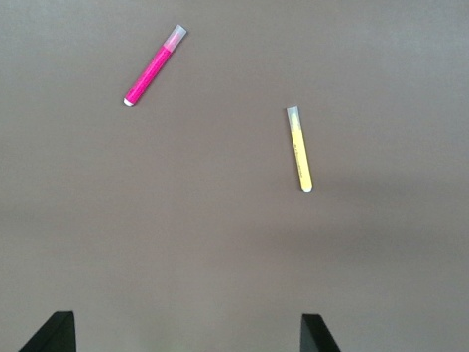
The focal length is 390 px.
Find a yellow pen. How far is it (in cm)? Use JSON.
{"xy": [298, 151], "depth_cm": 57.6}
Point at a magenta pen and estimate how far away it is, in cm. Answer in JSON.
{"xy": [156, 65], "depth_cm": 53.8}
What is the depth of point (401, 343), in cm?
68.7
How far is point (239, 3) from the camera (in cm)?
52.6
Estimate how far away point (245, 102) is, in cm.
56.4
